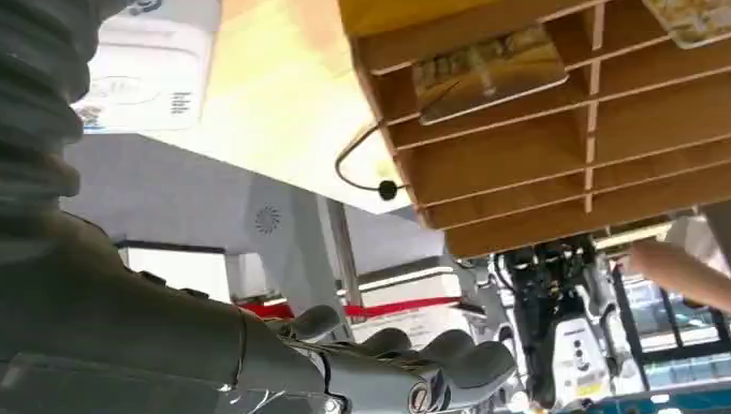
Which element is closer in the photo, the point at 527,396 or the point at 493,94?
the point at 493,94

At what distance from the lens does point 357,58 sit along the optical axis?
0.209 metres

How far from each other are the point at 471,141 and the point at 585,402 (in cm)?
197.7

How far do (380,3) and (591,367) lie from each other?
203.9 centimetres

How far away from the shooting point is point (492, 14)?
194 mm

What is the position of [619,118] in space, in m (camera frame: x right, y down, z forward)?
(0.147, -0.051, 0.260)

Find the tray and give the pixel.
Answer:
(582, 123)

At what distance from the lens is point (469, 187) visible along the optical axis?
0.279m

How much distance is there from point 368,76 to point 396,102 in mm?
25

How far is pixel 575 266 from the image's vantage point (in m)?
2.080

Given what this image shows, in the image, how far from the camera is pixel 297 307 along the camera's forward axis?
5.136ft

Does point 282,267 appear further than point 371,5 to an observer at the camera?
Yes

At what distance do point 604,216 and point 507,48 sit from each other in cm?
16.5

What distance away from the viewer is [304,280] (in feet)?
5.045

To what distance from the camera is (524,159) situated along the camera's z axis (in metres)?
0.274

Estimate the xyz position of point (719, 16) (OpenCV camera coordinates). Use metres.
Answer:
(0.126, -0.068, 0.158)

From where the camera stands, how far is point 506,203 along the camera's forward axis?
11.63 inches

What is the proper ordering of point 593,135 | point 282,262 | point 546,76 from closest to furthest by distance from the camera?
point 546,76 < point 593,135 < point 282,262
